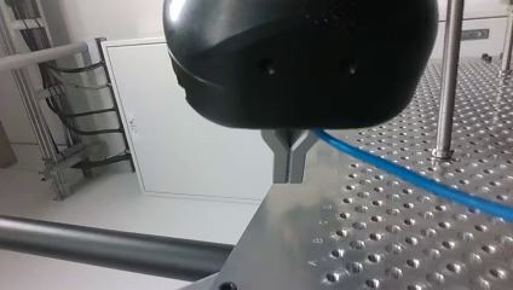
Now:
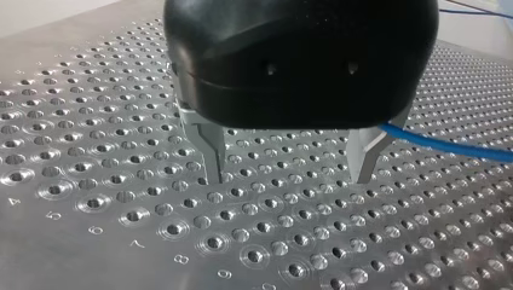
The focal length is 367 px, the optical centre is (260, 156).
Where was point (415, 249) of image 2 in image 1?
out of view
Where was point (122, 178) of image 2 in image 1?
out of view
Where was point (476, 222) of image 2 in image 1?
out of view
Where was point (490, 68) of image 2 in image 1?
out of view
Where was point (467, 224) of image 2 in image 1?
out of view
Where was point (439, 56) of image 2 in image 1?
out of view
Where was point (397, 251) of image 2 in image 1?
out of view
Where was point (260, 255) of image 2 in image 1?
out of view
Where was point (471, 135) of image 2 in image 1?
out of view
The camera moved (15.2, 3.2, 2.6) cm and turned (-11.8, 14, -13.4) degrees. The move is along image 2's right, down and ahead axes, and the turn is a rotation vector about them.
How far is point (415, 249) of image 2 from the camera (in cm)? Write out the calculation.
Same point in image 1: out of view, so can't triangulate
Depth by eye ≈ 20.2 cm
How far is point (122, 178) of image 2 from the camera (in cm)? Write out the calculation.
Same point in image 1: out of view, so can't triangulate
Depth by eye ≈ 19.4 cm
